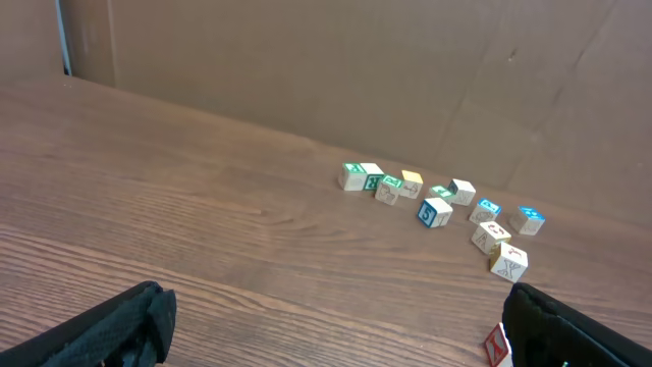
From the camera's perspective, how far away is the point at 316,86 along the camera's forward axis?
0.59 m

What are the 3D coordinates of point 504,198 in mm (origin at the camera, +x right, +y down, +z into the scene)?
(326, 24, 602)

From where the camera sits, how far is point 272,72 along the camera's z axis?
0.59 meters

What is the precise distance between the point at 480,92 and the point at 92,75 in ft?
2.39

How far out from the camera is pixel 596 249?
51.4 centimetres

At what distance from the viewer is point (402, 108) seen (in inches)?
23.16

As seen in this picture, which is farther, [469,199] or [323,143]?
[323,143]

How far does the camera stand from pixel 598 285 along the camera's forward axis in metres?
0.43

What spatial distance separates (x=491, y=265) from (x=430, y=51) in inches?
13.55

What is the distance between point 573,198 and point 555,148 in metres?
0.12

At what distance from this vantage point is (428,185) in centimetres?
57.3

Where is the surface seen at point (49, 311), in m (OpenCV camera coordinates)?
(-0.203, 0.093, 0.241)

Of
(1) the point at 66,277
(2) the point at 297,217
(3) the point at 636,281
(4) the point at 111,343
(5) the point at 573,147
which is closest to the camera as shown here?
(4) the point at 111,343

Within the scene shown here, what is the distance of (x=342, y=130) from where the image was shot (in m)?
0.62

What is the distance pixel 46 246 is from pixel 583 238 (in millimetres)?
713

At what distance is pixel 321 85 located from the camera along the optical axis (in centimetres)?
59.1

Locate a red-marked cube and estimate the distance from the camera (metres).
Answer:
(497, 346), 0.296 metres

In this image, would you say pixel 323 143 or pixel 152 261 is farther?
pixel 323 143
